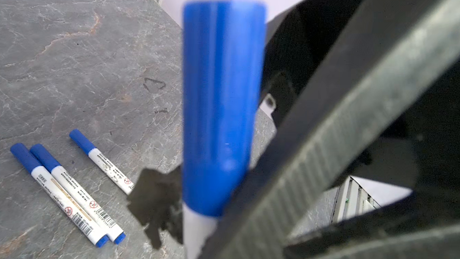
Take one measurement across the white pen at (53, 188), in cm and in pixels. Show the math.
Actual span ≈ 13.7 cm
Edges: (12, 145), (104, 243)
Span in the image = sqrt((104 - 12)^2 + (243 - 145)^2) = 134 px
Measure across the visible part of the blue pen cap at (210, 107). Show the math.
Actual span ≈ 1.4 cm
Edges: (183, 107), (257, 107)
Span in the image = 257 - 183 = 74 px
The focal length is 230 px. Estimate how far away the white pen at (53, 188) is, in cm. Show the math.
Depth = focal length * actual span / span in the image = 230 * 13.7 / 134 = 23.5 cm
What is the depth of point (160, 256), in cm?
26.4
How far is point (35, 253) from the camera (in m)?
0.212
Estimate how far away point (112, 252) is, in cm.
24.3
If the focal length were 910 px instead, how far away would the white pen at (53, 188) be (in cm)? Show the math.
Depth = focal length * actual span / span in the image = 910 * 13.7 / 134 = 93.0 cm
